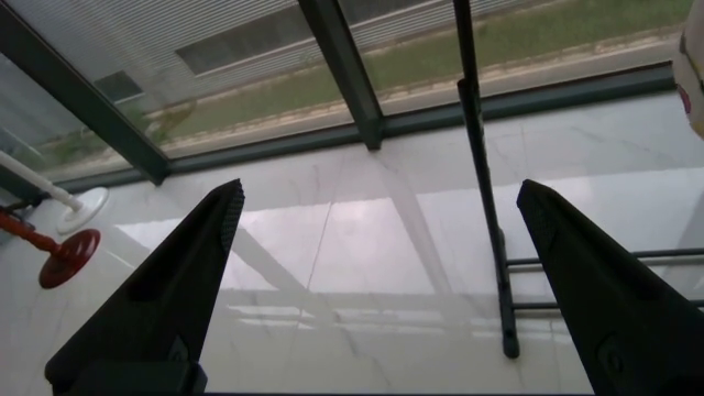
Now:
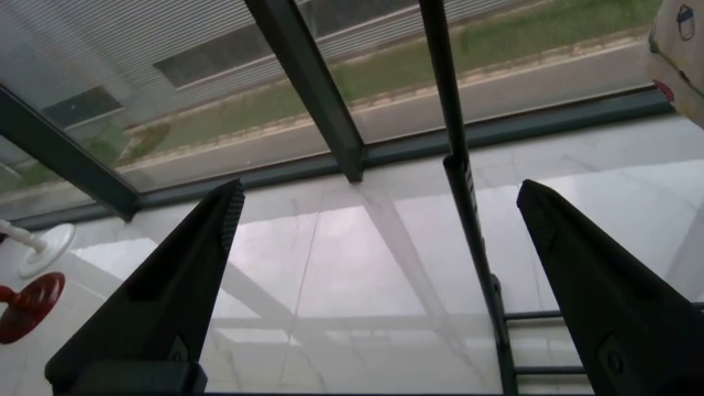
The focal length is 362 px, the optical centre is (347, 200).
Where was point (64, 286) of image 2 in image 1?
[99, 242]
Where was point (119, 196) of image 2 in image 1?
[151, 162]
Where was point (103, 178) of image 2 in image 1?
[138, 144]
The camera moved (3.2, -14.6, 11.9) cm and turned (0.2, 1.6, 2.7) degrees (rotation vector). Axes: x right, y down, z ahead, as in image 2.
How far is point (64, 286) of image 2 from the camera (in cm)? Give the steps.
In image 1: (99, 242)
Lens distortion: small
With the camera's turn undone = (99, 242) rotated by (-0.2, -1.6, -2.7) degrees = (86, 256)
Shift in y = 256 - 286 = -30 px
Pixels from centre = 256 - 200 = 56 px
Depth = (focal length * move down - pixels from centre * move ahead) / shift = (362 * (-14.6) - 56 * 11.9) / (-30) = (-5285.2 - 666.4) / (-30) = -5951.6 / (-30) = 198.4 cm
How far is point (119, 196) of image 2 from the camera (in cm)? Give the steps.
In image 1: (151, 162)
Lens distortion: small
With the camera's turn undone = (151, 162) rotated by (-0.2, -1.6, -2.7) degrees = (136, 172)
Shift in y = 172 - 196 = -24 px
Pixels from centre = 172 - 200 = -28 px
Depth = (focal length * move down - pixels from centre * move ahead) / shift = (362 * (-14.6) - (-28) * 11.9) / (-24) = (-5285.2 - (-333.2)) / (-24) = -4952 / (-24) = 206.3 cm
